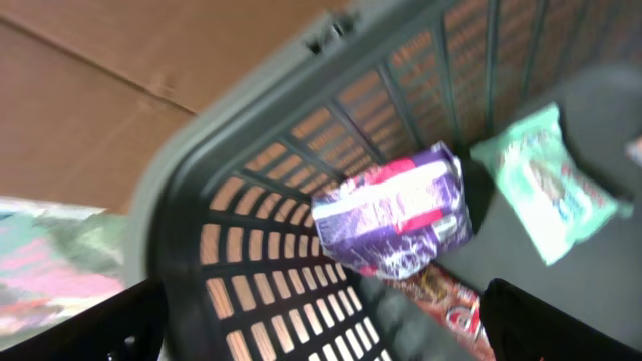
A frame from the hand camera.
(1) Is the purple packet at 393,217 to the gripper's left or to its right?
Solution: right
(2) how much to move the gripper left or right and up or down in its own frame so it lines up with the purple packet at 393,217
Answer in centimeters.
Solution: right by 5.5 centimeters / down by 6.2 centimeters
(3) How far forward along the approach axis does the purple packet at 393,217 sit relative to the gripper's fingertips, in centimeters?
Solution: about 14.1 centimeters
